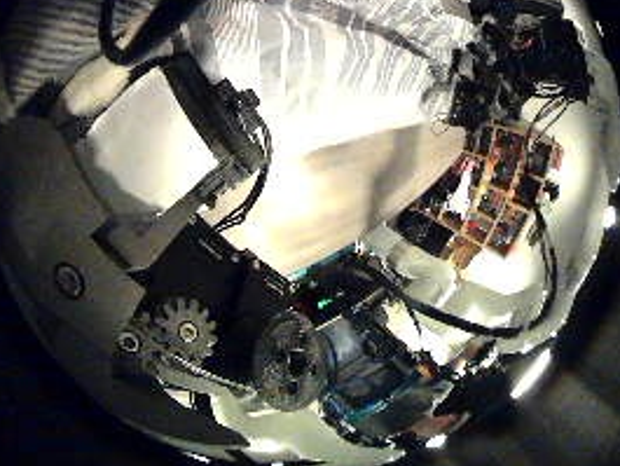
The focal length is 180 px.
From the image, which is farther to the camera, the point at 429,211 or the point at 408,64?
the point at 429,211

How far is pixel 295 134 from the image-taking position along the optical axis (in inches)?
8.04

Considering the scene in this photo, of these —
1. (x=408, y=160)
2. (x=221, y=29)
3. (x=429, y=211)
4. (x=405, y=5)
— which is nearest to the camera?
(x=221, y=29)

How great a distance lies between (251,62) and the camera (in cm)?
11.8

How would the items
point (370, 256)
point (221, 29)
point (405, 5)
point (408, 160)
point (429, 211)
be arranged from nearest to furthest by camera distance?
1. point (221, 29)
2. point (405, 5)
3. point (408, 160)
4. point (370, 256)
5. point (429, 211)

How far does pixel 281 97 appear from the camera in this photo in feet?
0.526

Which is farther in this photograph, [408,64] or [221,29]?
[408,64]

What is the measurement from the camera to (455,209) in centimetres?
135.1

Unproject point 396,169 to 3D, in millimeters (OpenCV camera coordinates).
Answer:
(204, -132, 372)

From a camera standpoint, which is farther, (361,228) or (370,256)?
(370,256)

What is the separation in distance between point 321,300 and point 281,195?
506mm

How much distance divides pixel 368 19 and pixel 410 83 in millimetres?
166

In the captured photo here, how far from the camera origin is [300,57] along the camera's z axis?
0.441 feet

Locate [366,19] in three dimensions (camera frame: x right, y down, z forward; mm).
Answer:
(96, -297, 123)

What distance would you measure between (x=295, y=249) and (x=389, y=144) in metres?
0.279

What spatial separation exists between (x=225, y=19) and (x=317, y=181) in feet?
0.830

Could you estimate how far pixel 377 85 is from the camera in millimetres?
207

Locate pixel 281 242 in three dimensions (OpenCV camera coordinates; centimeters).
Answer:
(-4.9, 1.8, 32.3)

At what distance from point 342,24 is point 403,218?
2566 mm

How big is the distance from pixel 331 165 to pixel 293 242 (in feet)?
0.509

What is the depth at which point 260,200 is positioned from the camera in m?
0.247

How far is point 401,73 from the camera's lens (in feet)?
0.702

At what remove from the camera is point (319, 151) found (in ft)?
0.787
